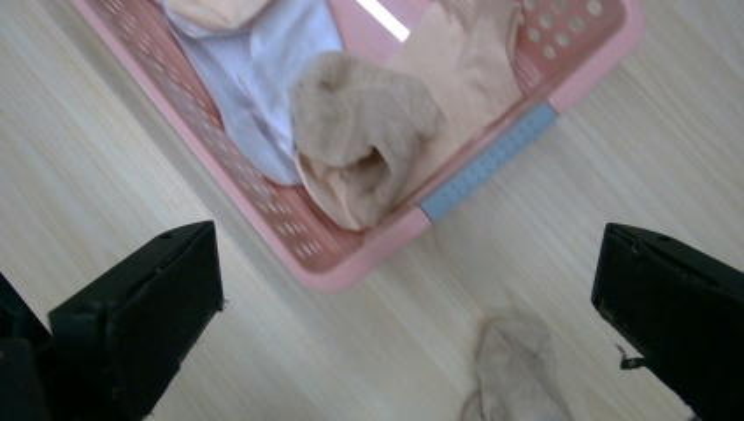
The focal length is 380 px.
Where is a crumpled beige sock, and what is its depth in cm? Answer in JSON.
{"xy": [358, 134], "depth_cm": 22.0}
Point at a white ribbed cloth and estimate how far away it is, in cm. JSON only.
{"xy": [265, 79], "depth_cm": 23.3}
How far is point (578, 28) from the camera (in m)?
0.213
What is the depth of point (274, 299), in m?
0.260
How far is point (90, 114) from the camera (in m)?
0.268
